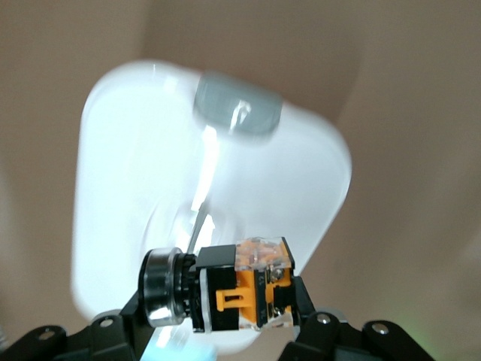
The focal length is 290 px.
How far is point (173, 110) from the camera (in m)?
0.228
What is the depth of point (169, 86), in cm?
22.1
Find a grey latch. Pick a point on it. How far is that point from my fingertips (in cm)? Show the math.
Where the fingertips would meet: pixel (222, 287), depth: about 16.4 cm
Grey latch: pixel (239, 113), depth: about 22.4 cm
Ahead = object depth - fingertip depth = 22.4 - 16.4 = 6.0 cm
Right of the fingertips: about 0.9 cm
Down from the fingertips: about -11.2 cm
Distance = sqrt(ahead^2 + right^2 + down^2) = sqrt(6.0^2 + 0.9^2 + (-11.2)^2) = 12.7 cm
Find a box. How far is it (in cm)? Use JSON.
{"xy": [143, 158], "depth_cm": 25.1}
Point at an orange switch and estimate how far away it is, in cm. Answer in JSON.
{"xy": [242, 292], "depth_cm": 12.1}
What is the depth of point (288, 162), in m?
0.249
